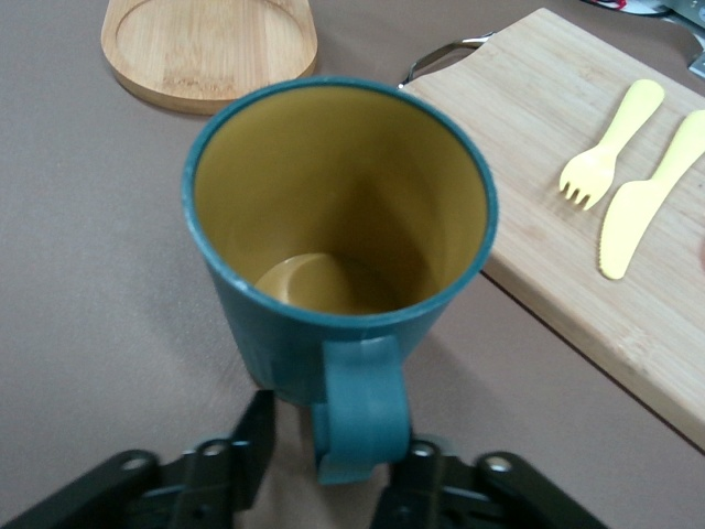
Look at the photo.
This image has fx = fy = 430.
- Checking: how far is pixel [660, 424] from my camera right now? Tell me briefly.
- The z-distance from the camera to pixel [660, 424] is 18.9cm.
- Point to the cup.
- [342, 220]
- How far off is pixel [369, 417] from whoever took this picture? Tell me briefly.
- In camera coordinates, pixel [369, 417] has a depth of 9.3cm.
